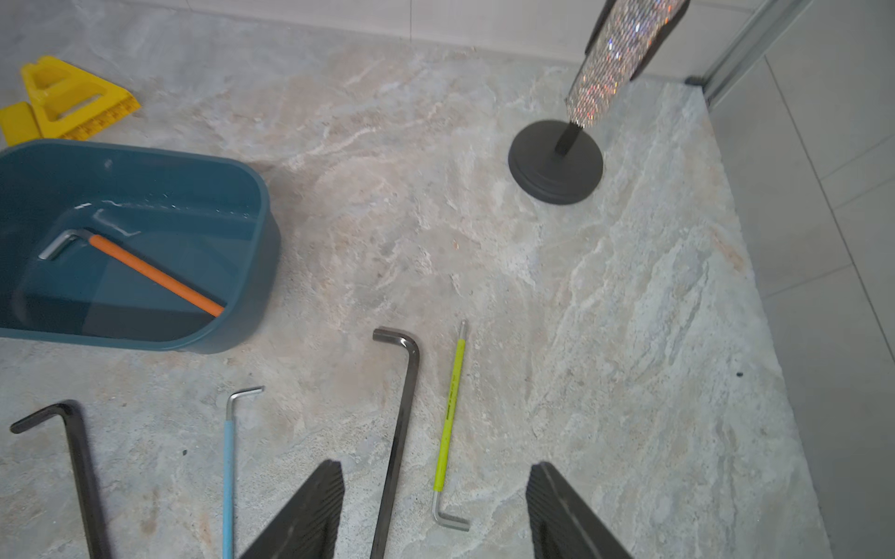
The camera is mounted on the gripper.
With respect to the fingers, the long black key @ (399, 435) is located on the left.
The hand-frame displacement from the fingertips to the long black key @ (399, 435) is 1.3 inches to the left, 5.3 inches down and 5.1 inches forward.
